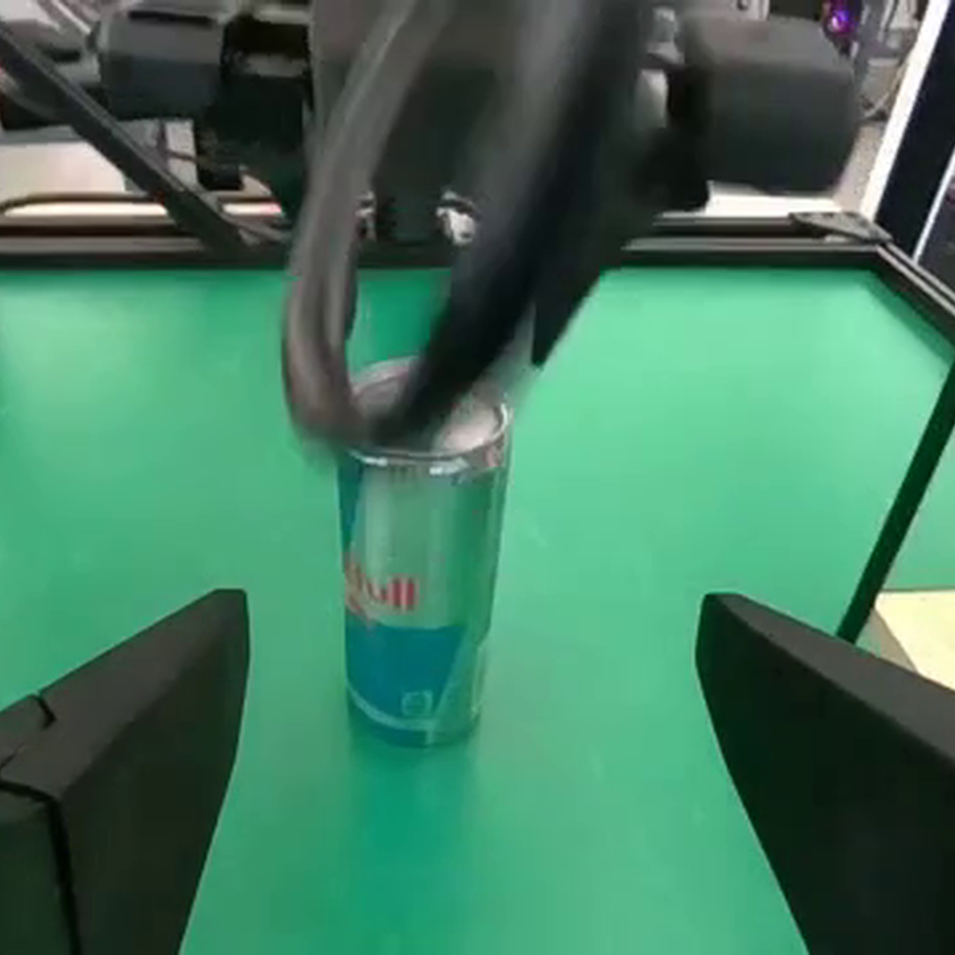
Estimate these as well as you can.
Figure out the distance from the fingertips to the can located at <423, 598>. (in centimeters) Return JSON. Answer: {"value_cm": 16.5}
